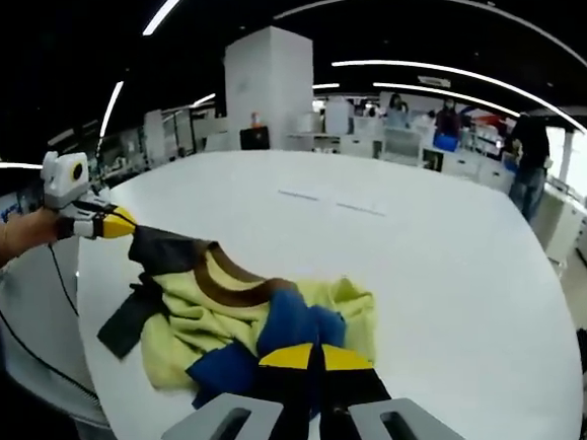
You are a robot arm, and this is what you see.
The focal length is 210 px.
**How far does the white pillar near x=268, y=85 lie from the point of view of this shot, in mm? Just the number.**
2506

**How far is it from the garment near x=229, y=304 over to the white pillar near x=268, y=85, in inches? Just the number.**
118.8

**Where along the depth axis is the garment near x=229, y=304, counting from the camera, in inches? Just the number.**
7.9

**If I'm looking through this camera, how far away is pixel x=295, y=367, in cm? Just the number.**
7.5

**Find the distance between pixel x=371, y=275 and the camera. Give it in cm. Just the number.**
27.2

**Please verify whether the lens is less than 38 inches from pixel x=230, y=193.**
Yes

